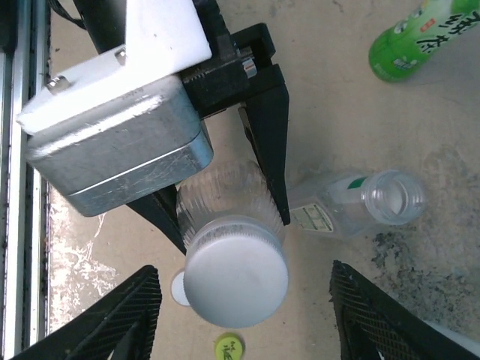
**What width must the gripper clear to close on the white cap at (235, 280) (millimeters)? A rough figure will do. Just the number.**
38

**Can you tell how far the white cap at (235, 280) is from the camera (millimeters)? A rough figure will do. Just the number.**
109

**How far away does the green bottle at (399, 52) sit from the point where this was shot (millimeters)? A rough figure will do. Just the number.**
362

